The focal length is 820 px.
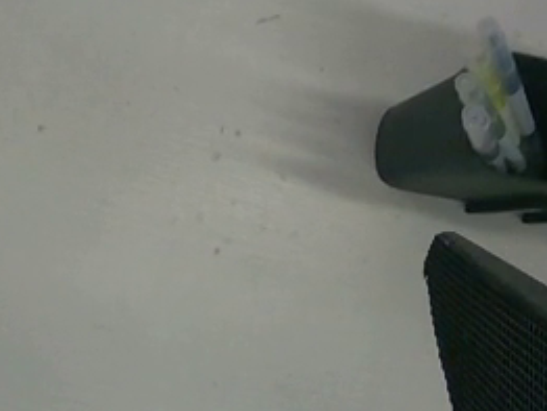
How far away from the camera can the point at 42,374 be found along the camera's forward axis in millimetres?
370

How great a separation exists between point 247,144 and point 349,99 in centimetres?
5.9

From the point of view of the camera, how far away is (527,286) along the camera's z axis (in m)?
0.122

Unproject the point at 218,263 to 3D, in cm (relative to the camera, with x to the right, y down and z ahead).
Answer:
(-2.7, 2.8, 39.5)

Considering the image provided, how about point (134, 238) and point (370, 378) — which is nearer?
point (134, 238)

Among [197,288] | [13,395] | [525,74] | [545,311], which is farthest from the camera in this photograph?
[197,288]

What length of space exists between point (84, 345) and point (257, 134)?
13.1 cm

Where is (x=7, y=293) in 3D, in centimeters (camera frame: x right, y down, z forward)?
(-12.2, 4.0, 36.8)

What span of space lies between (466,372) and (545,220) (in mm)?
316

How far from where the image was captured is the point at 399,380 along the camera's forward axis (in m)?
0.416

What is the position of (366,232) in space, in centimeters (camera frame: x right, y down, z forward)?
(4.6, 1.3, 41.6)

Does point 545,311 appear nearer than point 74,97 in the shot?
Yes

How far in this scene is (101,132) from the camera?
1.256 feet

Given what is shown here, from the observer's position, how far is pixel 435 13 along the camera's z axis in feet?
1.419

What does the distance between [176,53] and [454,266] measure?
28.0 cm

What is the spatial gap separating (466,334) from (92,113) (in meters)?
0.282

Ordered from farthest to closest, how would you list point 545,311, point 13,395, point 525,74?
point 13,395
point 525,74
point 545,311

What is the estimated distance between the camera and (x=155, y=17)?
1.288 feet

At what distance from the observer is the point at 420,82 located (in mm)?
428

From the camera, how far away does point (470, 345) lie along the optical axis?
131 millimetres

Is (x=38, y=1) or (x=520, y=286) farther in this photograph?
(x=38, y=1)

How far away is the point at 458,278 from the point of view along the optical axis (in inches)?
5.45
